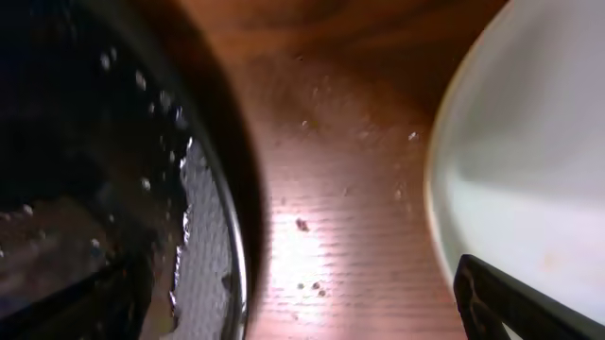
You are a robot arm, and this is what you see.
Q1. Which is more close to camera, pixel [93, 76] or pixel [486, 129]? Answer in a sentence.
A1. Comparing pixel [93, 76] with pixel [486, 129], the nearer to the camera is pixel [486, 129].

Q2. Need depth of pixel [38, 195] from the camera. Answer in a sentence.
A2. Pixel [38, 195] appears at a camera distance of 18 cm.

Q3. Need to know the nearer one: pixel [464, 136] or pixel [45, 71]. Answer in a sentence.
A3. Comparing how far pixel [464, 136] and pixel [45, 71] are from the camera, the nearer is pixel [464, 136].

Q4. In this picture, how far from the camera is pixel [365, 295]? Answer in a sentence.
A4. The estimated depth of pixel [365, 295] from the camera is 17 cm.

